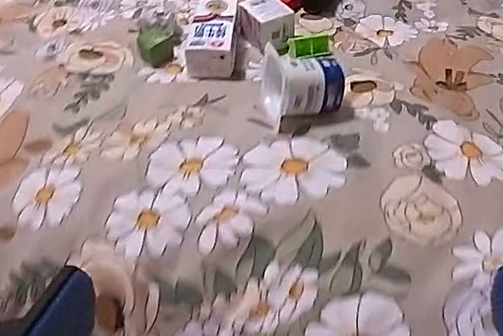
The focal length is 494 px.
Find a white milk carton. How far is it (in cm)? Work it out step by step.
Location: (212, 36)
Edges: (182, 50), (235, 47)
Span in pixels = √((235 - 182)² + (50 - 47)²) = 53 px
Physical span ≈ 5.6 cm
Distance from the camera = focal length × physical span / span in pixels = 494 × 5.6 / 53 = 52.2 cm
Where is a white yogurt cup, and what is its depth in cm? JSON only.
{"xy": [298, 87], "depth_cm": 42.0}
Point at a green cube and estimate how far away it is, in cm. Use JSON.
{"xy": [157, 43], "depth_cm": 52.3}
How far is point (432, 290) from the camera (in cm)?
31.3
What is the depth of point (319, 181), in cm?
37.5
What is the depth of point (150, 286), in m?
0.325
